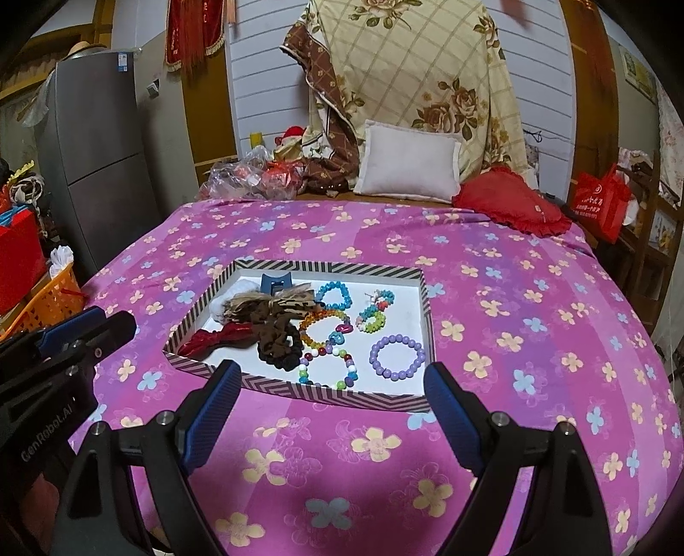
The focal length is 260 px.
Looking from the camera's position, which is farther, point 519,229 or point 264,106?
point 264,106

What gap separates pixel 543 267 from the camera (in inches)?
17.32

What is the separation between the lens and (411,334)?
1.095 ft

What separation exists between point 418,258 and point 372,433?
0.353m

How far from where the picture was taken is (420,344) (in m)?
0.319

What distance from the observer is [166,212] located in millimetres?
1610

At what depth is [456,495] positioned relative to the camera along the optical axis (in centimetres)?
16.4

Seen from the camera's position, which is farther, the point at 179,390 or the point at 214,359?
the point at 214,359

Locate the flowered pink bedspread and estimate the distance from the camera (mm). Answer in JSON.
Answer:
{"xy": [513, 300], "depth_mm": 368}

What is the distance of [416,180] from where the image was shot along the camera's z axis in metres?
0.867

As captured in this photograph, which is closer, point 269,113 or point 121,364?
point 121,364

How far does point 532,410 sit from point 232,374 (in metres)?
0.316

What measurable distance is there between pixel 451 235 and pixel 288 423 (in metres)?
0.535

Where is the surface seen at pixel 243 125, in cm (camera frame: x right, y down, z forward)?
(-46.0, -89.4, 113.4)

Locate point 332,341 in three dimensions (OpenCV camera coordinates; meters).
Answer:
(0.003, 0.062, 0.329)

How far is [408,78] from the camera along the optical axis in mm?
747

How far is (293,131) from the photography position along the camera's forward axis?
105.9cm

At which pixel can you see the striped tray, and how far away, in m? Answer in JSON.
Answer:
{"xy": [334, 396], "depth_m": 0.247}

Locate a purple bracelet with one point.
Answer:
(396,357)

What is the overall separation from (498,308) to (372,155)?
0.832m
